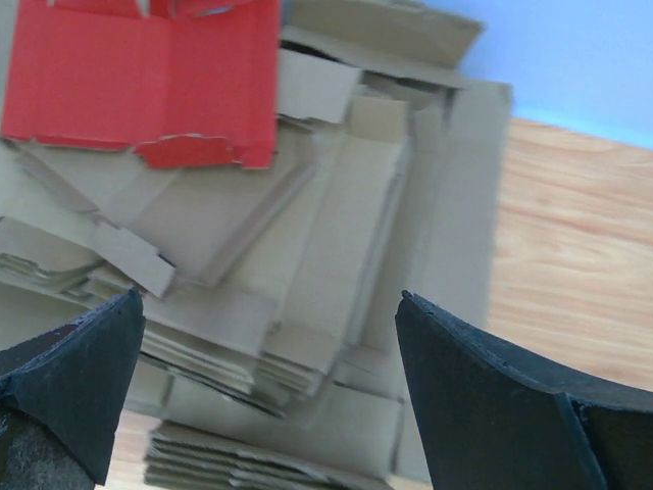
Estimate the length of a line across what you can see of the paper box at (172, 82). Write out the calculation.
True size ~ 21.6 cm
Edge pixels: (7, 81), (276, 84)
Apparent size = sqrt((276 - 7)**2 + (84 - 81)**2) = 269 px
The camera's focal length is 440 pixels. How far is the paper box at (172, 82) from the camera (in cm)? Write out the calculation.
Depth = focal length * true size / apparent size = 440 * 21.6 / 269 = 35.3 cm
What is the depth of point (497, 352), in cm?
9.4
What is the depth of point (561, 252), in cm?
43.9
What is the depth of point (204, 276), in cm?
31.0
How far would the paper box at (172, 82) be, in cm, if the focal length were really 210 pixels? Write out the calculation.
Depth = focal length * true size / apparent size = 210 * 21.6 / 269 = 16.9 cm
